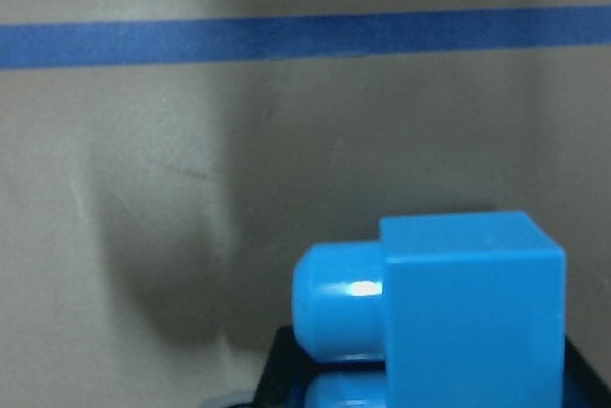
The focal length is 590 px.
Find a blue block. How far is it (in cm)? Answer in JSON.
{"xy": [455, 300], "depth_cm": 12.2}
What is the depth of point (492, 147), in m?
0.15
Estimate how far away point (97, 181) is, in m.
0.14
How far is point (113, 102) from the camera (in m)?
0.14
